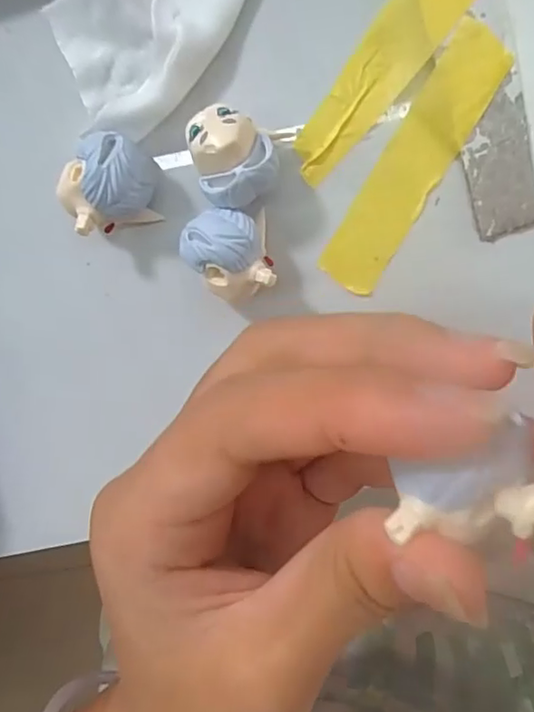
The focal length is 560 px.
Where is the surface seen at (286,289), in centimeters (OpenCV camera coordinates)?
(0.6, -2.1, 18.0)

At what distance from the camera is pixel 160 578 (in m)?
0.110

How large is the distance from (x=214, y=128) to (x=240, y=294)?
0.152 feet

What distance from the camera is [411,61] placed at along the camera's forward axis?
165mm

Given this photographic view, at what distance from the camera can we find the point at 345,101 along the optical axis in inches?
6.67

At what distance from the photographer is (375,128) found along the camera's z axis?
17.1cm

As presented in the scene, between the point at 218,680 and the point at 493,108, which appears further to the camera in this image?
the point at 493,108

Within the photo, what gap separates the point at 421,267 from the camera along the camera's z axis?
0.589 feet

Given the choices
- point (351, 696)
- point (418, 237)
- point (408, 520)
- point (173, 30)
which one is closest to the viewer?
point (408, 520)

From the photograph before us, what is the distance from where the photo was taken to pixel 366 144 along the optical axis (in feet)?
0.564

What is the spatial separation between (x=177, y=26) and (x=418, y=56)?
71 millimetres

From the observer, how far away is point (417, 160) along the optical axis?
172 millimetres

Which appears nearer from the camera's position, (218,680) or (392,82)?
(218,680)

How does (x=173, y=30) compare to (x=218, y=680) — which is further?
(x=173, y=30)

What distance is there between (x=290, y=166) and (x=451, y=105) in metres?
0.051

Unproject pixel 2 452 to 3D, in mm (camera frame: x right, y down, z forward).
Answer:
(-90, 33, 192)

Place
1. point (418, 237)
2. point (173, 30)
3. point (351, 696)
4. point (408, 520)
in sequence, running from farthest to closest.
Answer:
point (351, 696) → point (418, 237) → point (173, 30) → point (408, 520)

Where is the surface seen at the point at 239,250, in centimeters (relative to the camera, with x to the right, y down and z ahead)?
(-0.8, -3.0, 15.8)

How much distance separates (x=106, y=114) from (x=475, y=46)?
0.108 m

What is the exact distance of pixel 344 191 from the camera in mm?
175

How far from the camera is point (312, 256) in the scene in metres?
0.179

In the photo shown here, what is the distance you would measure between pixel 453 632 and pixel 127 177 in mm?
229
